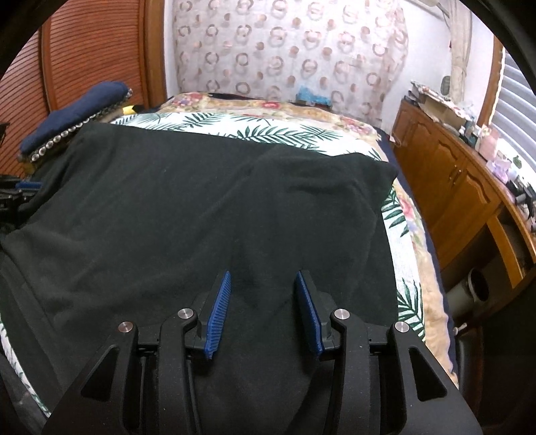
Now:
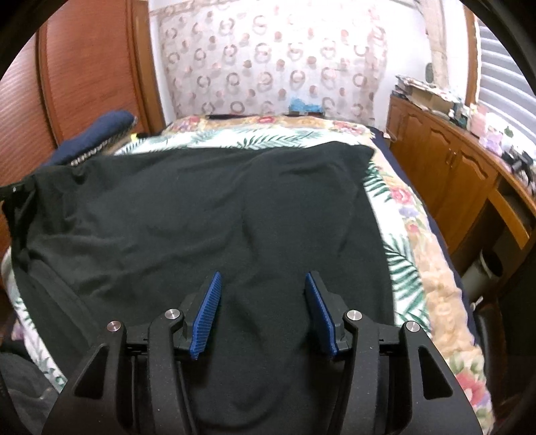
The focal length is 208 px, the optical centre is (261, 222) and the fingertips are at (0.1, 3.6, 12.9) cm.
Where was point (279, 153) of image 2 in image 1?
[289, 158]
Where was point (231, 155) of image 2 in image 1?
[232, 150]
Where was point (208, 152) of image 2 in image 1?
[206, 142]
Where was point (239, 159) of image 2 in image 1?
[241, 157]
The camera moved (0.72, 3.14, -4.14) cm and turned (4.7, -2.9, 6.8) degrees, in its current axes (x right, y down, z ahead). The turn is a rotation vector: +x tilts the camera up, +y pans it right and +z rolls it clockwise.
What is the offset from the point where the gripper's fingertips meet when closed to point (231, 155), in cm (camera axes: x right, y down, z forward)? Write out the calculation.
In image 1: (232, 150)
Lens distortion: small
Corrected for the turn = (232, 150) rotated by (-4.7, 2.9, -6.8) degrees = (236, 172)
Shift in y = 172 − 155 = 17 px
Pixels from centre = 172 − 222 = -50 px
Depth = (focal length × move down − pixels from centre × move ahead) / shift = (208 × 3.14 − (-50) × (-4.14)) / 17 = (653.12 − 207) / 17 = 446.12 / 17 = 26.2 cm
Right of the camera ≈ -4.0 cm
Down from the camera ≈ -8.9 cm
Offset = (right, down, depth) − fingertips = (-4.0, -8.9, 26.2) − (0.1, 3.6, 12.9) = (-4.1, -12.5, 13.3) cm
Between the fingers? no
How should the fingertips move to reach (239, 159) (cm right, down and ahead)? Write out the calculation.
In image 1: (241, 157)
Lens distortion: small
Corrected for the turn = (241, 157) rotated by (-4.7, 2.9, -6.8) degrees = (246, 178)
Shift in y = 178 − 159 = 19 px
Pixels from centre = 178 − 222 = -44 px
Depth = (focal length × move down − pixels from centre × move ahead) / shift = (208 × 3.14 − (-44) × (-4.14)) / 19 = (653.12 − 182.16) / 19 = 470.96 / 19 = 24.8 cm
Right of the camera ≈ -2.8 cm
Down from the camera ≈ -7.8 cm
Offset = (right, down, depth) − fingertips = (-2.8, -7.8, 24.8) − (0.1, 3.6, 12.9) = (-2.9, -11.4, 11.9) cm
Between the fingers? no
